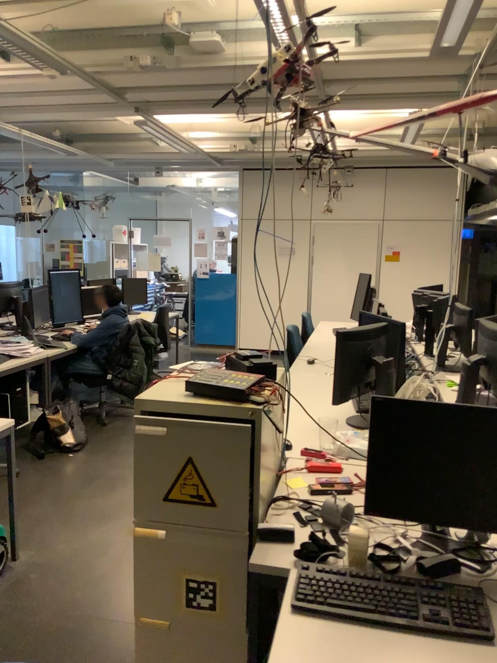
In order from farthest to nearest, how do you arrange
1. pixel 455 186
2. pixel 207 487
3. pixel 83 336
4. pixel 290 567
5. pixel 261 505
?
1. pixel 83 336
2. pixel 455 186
3. pixel 261 505
4. pixel 207 487
5. pixel 290 567

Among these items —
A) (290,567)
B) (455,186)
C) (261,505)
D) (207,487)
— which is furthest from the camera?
(455,186)

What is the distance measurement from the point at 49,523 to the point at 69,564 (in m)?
0.48

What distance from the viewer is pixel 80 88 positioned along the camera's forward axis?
168 inches

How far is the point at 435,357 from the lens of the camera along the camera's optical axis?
4.09 metres

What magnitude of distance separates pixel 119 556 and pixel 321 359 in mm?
1438

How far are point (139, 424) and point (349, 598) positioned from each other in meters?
0.78

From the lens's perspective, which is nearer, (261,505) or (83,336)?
(261,505)

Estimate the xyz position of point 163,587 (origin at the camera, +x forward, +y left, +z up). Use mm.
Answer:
(1740, 268, -836)

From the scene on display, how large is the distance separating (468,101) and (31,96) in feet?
12.3

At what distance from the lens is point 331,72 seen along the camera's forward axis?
3.66 meters

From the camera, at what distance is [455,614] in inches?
49.8

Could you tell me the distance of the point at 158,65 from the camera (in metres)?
3.93

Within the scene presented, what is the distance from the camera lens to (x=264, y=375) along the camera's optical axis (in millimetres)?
1989

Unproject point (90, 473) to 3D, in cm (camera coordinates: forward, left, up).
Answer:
(383, 109, -104)

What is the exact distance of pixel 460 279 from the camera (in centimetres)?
376

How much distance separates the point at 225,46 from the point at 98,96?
1.30 metres

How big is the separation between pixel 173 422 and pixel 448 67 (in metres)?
3.17

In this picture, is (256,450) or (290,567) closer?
(290,567)

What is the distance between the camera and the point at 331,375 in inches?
102

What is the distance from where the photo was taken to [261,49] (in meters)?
3.68

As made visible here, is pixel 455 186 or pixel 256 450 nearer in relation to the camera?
pixel 256 450

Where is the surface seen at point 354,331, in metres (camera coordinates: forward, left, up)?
(2.68, -0.52, -0.04)
